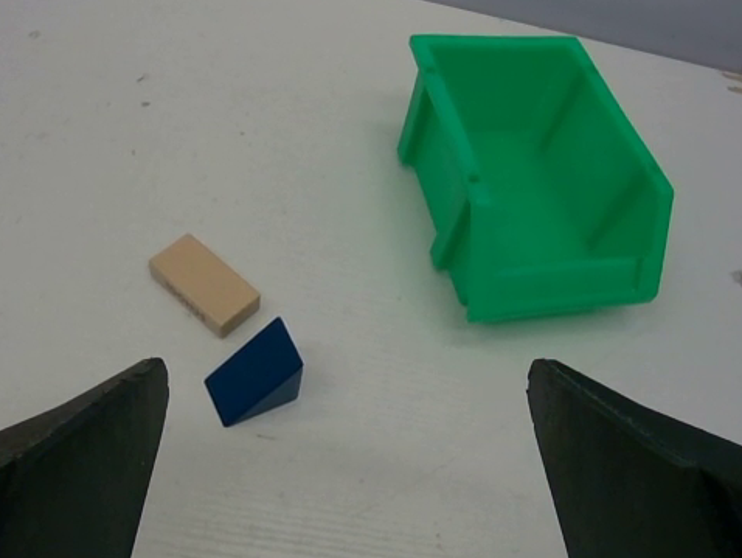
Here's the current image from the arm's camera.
Prompt: Which direction, right or left, takes the gripper closer to the tan plank at (205, 283)?
Response: left

Prompt: To get to the blue wedge at (255, 373), what vertical direction in the photo does the tan plank at (205, 283) need to move in?
Response: down

Prompt: left or right: which way must the blue wedge at (255, 373) be moved to line up with the gripper?
Response: right

Prompt: Is 30 cm of forward travel too little to carry the fingertips to the point where they line up with the tan plank at (205, 283)?
Response: no

Prompt: Moving the gripper 4 cm ahead, are its fingertips carried past the blue wedge at (255, 373)?
Response: no

